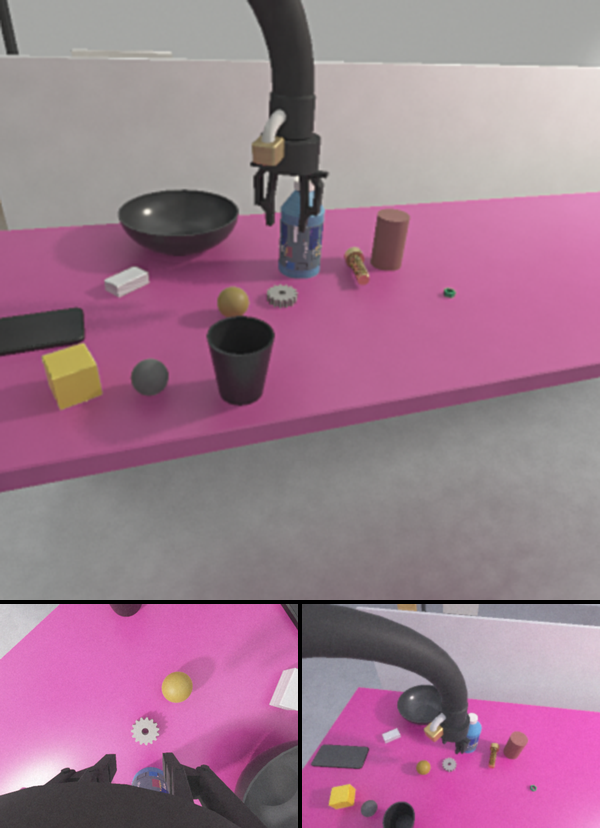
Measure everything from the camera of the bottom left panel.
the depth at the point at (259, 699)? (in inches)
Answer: The camera is 8.3 in from the point at (259, 699).
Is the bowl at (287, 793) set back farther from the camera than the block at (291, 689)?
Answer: yes
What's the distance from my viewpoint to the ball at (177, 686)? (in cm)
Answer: That's 16.7 cm.
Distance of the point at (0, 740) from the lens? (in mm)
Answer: 220 mm or so.
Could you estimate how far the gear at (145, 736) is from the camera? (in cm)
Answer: Roughly 20.4 cm from the viewpoint.
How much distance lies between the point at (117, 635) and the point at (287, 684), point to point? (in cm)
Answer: About 25.7 cm.
